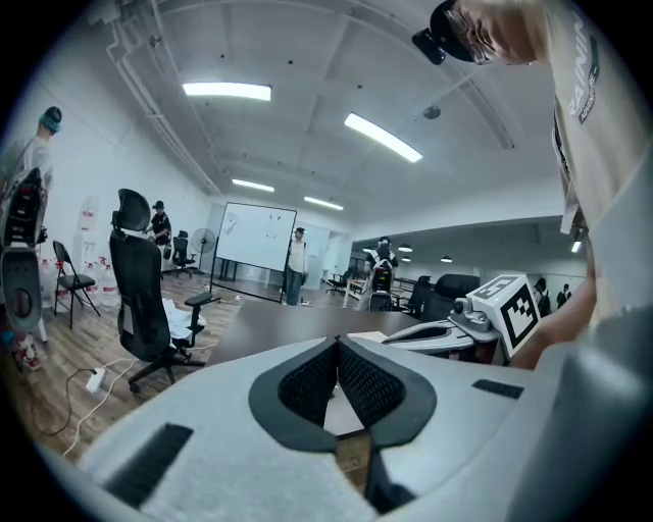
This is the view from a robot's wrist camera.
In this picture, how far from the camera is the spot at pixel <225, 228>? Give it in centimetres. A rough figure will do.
209 cm
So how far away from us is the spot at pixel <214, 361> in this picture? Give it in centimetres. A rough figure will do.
30 cm
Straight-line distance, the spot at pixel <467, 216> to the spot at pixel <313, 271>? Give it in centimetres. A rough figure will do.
471 cm
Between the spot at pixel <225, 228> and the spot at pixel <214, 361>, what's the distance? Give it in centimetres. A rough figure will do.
235 cm
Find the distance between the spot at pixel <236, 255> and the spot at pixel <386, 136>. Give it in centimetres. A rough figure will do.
266 cm
